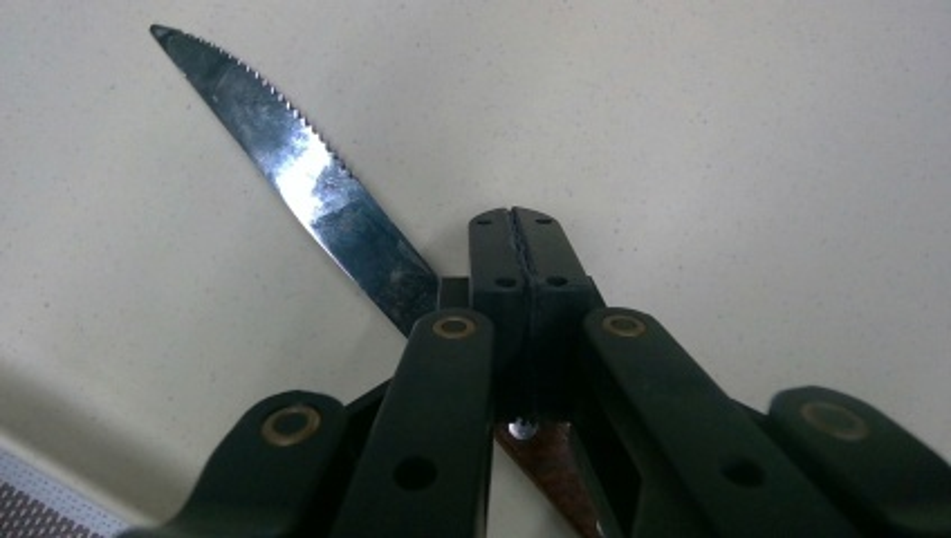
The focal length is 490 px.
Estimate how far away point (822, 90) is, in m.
0.116
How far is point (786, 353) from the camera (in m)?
0.114
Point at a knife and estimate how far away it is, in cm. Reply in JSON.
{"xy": [303, 184], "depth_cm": 11.0}
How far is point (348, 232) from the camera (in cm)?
11.0
